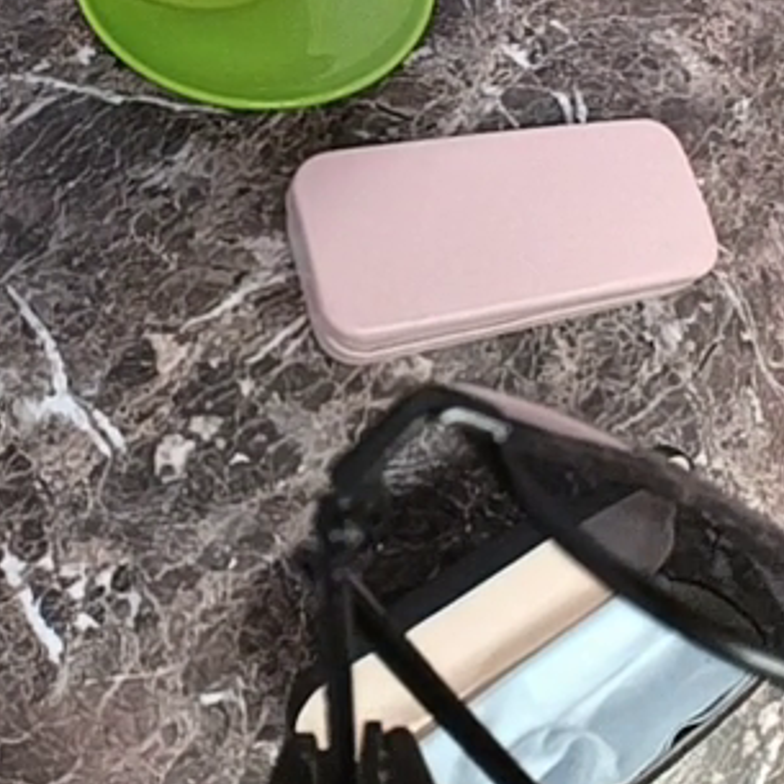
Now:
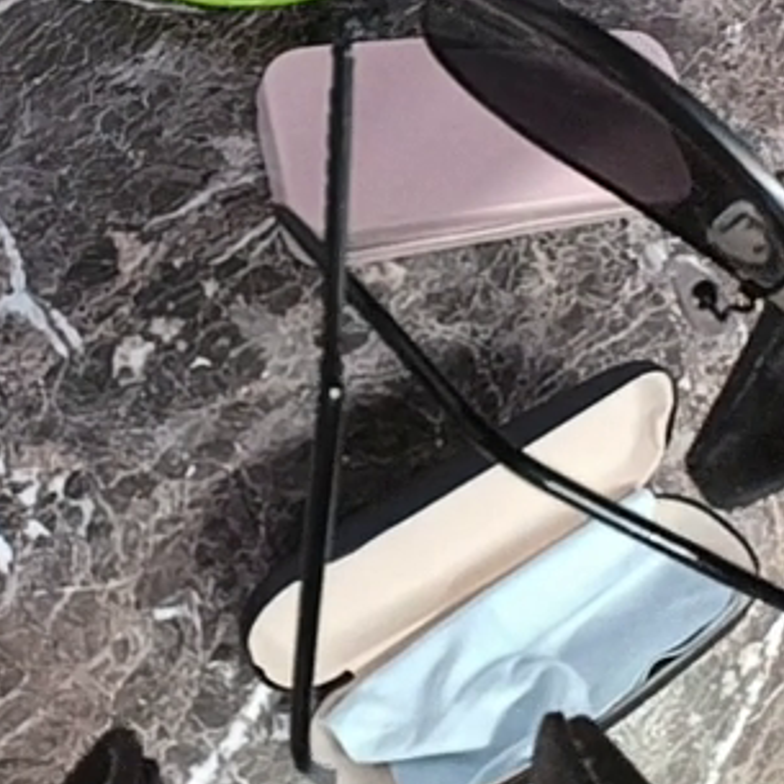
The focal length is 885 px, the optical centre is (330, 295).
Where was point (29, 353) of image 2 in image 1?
[74, 453]
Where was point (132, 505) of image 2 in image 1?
[177, 596]
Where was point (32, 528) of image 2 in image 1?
[81, 620]
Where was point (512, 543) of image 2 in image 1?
[539, 623]
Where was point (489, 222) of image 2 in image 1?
[513, 314]
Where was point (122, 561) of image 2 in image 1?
[169, 650]
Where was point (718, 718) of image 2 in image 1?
[740, 776]
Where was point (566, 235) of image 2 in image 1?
[585, 321]
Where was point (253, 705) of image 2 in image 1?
hidden
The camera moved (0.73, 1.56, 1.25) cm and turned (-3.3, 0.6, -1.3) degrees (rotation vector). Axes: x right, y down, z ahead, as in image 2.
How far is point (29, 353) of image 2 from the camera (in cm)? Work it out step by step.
Same point in image 1: (74, 453)
Lens distortion: too large to triangulate
Depth ≈ 27.4 cm
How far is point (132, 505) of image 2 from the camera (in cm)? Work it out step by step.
Same point in image 1: (177, 596)
Lens distortion: too large to triangulate
Depth ≈ 26.9 cm
